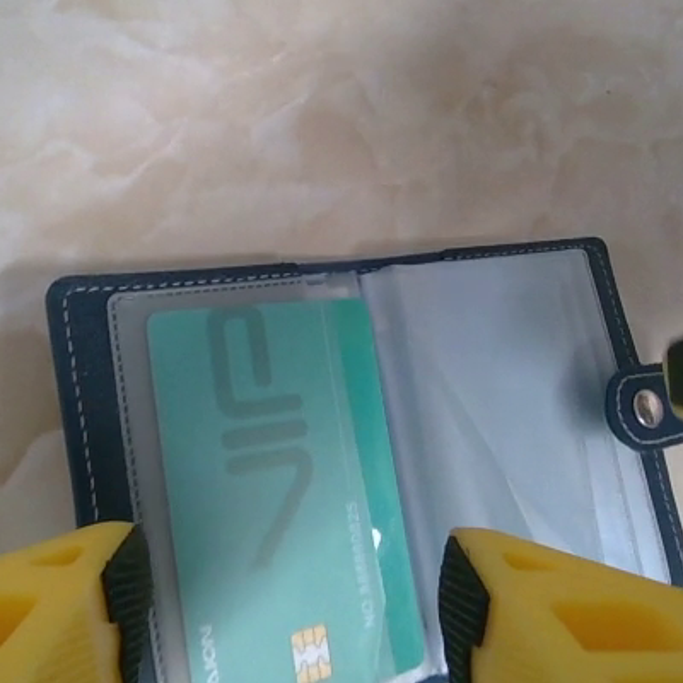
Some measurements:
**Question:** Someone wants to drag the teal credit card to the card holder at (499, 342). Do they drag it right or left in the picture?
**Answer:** right

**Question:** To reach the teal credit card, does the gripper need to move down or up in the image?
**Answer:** down

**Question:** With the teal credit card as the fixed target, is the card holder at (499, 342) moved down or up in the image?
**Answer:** down

